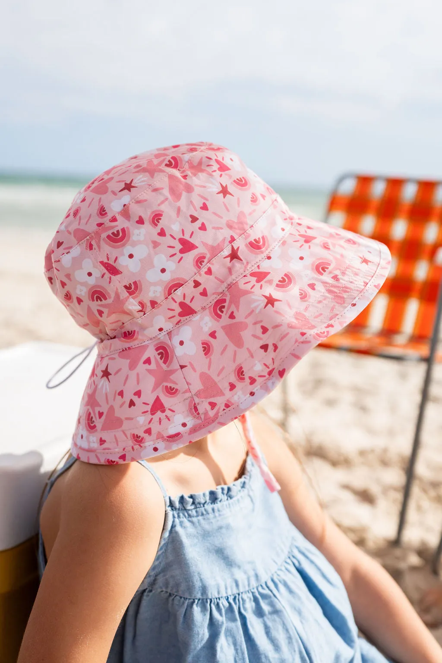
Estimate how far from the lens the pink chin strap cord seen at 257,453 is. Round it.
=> approx. 0.75 meters
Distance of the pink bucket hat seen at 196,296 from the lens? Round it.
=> approx. 0.62 meters
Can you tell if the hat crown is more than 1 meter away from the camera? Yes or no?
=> no
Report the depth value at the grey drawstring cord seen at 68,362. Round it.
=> approx. 0.72 meters
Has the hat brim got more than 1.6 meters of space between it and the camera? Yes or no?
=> no
